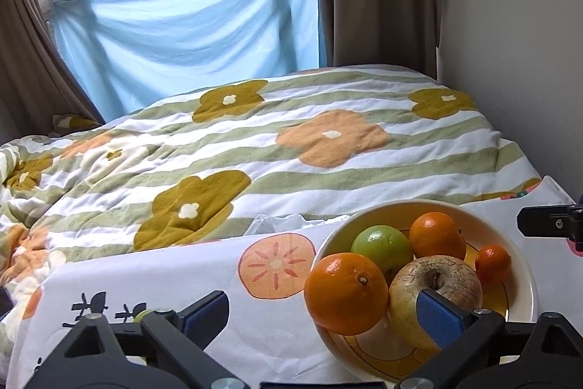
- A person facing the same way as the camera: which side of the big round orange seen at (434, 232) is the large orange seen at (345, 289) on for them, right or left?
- Left.
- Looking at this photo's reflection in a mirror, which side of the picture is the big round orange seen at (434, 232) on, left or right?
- Left.
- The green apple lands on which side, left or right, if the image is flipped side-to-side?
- Left.
